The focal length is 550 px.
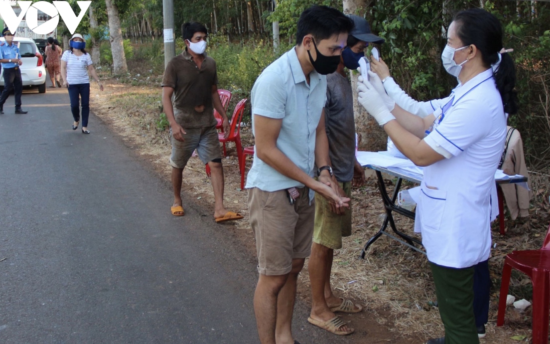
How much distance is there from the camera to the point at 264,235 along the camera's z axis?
9.52 feet

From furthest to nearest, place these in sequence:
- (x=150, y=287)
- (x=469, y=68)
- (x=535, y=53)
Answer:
(x=535, y=53) > (x=150, y=287) > (x=469, y=68)

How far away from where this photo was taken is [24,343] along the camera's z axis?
3.51 m

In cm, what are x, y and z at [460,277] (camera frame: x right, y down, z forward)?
(90, 51, 268)

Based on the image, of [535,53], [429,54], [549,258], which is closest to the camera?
[549,258]

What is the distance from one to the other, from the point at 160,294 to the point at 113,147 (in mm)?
5802

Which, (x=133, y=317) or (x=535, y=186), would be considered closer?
(x=133, y=317)

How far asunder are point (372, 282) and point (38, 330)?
2.43 meters

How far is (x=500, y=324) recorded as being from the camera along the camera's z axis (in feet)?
11.8

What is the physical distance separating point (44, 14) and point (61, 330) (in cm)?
3580

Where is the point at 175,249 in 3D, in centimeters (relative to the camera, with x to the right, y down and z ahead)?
(-93, 71, 510)

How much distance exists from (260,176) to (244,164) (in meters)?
3.92

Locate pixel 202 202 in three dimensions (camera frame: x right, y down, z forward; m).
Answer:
(-0.85, 0.36, 6.49)

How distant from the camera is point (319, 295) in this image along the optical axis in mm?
3703

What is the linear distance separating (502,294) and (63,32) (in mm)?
34568

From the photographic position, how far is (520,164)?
497cm

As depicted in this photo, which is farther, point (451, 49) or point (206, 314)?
point (206, 314)

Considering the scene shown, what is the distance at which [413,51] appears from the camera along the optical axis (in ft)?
21.2

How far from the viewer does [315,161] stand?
10.6 feet

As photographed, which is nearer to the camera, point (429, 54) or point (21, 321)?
point (21, 321)

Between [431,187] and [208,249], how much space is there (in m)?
2.85

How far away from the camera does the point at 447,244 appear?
8.66 feet

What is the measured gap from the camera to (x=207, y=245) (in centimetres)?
522
